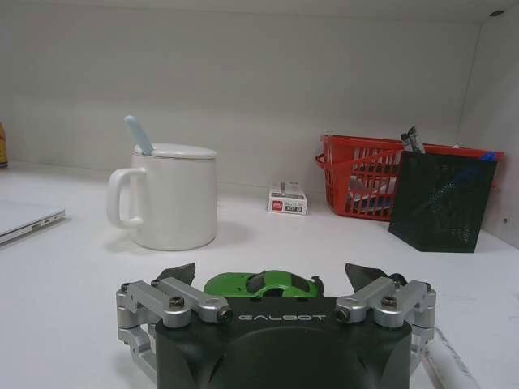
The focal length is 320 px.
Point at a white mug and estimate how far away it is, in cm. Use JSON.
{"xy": [172, 198], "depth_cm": 29.2}
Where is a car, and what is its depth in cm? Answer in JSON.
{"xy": [264, 284], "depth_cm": 20.7}
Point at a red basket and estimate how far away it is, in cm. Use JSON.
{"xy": [365, 182], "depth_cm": 45.1}
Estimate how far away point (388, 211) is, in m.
0.464
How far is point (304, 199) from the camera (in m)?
0.469
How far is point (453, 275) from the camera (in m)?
0.304
